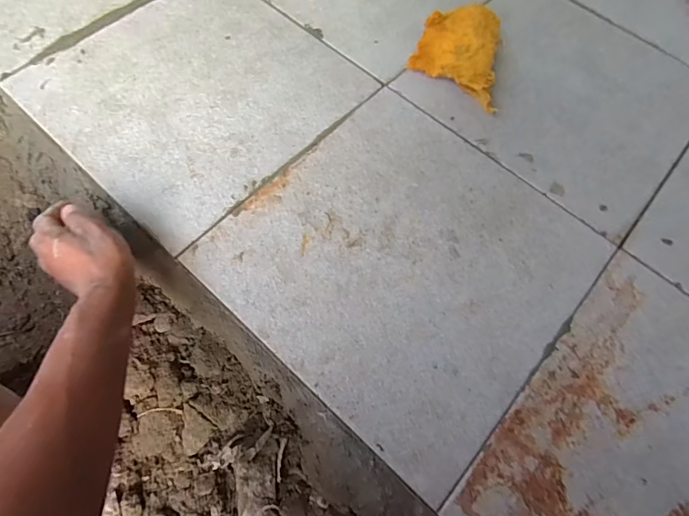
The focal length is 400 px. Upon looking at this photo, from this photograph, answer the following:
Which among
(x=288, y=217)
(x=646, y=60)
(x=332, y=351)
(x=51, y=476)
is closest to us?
(x=51, y=476)

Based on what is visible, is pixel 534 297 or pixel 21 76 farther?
pixel 21 76

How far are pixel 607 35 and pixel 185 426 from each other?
2.935 feet

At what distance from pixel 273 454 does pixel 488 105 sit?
1.814 feet

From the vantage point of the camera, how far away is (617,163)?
566 mm

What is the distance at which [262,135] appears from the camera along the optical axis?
56.4 centimetres

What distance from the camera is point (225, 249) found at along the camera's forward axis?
1.613 feet

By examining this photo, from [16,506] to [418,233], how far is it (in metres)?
0.441

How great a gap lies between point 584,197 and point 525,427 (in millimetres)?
322

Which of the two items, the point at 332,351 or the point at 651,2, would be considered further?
the point at 651,2

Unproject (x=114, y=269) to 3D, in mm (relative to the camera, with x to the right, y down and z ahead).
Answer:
(-234, 12, 403)

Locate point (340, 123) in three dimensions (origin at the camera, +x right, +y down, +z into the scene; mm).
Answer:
(-6, -195, 578)

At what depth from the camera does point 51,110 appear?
0.572 metres

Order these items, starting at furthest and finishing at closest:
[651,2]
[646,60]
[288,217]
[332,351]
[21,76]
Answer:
[651,2], [646,60], [21,76], [288,217], [332,351]

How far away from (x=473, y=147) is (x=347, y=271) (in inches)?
10.54

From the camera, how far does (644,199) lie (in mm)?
546

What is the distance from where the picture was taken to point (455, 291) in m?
0.480

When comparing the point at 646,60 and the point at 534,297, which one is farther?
the point at 646,60

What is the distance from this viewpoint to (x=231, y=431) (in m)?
0.475

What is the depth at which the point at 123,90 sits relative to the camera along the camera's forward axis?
588mm

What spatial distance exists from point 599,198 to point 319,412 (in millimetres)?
467

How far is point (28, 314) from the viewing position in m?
0.528

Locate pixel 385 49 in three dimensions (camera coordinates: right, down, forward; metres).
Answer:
(0.066, -0.336, 0.642)
